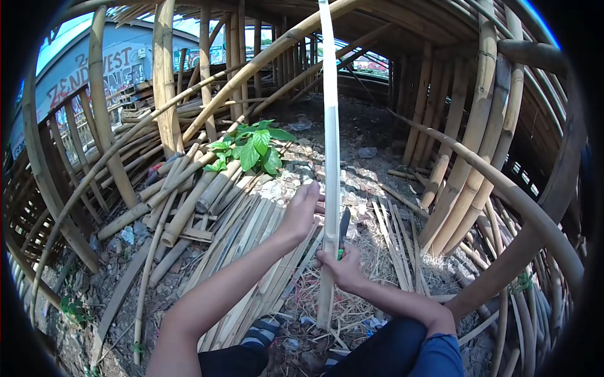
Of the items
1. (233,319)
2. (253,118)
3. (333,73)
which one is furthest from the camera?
(253,118)

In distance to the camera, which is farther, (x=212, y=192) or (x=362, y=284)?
(x=212, y=192)

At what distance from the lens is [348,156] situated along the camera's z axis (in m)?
1.616

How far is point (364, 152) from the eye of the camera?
1590 millimetres

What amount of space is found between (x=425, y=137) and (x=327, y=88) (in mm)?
1401

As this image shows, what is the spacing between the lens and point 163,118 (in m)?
1.041

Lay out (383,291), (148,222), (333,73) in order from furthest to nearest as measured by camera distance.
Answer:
(148,222) > (333,73) > (383,291)

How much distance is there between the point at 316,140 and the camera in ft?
5.970

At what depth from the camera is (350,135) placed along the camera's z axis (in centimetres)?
202.5

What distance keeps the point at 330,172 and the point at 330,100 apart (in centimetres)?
16.0

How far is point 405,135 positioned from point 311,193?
5.947 ft

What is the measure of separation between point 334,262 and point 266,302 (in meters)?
0.487

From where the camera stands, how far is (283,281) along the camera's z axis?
2.448 feet

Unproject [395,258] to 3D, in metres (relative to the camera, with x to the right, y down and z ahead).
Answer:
(0.454, 0.305, 0.789)

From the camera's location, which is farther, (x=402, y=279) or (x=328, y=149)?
(x=402, y=279)

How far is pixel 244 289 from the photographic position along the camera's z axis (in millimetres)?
271

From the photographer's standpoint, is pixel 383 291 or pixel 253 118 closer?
pixel 383 291

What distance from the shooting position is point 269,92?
2.225 meters

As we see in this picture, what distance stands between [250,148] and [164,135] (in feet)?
2.299

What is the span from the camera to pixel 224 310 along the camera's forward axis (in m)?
0.244

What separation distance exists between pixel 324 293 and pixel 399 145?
5.829 ft

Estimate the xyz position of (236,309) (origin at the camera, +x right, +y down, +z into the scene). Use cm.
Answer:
(-22.7, 42.6, 58.8)

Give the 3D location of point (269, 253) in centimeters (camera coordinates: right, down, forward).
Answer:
(-4.4, 9.3, 28.5)
